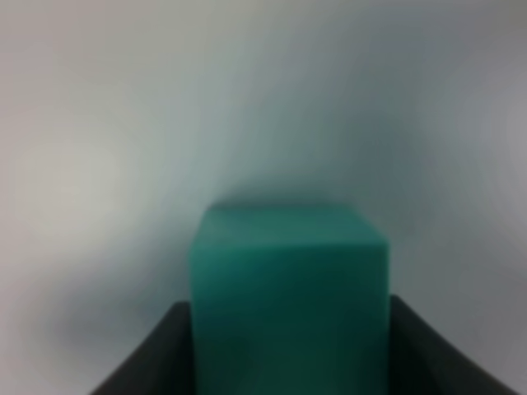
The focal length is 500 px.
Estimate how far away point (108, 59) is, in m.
0.113
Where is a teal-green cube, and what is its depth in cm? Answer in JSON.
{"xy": [290, 280], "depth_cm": 10.5}
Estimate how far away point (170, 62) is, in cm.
11.4
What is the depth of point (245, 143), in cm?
11.9
